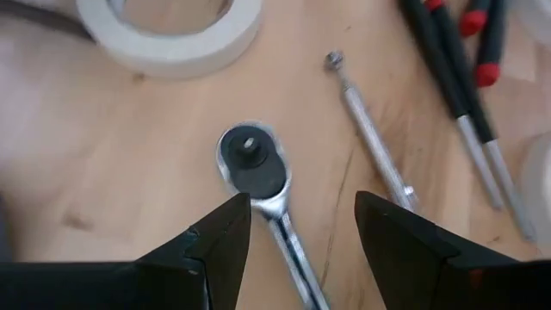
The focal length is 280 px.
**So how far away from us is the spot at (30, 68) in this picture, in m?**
It's roughly 0.170 meters from the lens.

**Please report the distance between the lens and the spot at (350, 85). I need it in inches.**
That's 7.1 inches.

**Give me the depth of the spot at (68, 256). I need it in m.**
Roughly 0.142 meters from the viewpoint.

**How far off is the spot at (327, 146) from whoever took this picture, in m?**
Close to 0.171 meters.

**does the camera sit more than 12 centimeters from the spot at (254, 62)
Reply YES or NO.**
YES

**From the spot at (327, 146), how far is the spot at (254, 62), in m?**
My estimate is 0.074 meters.

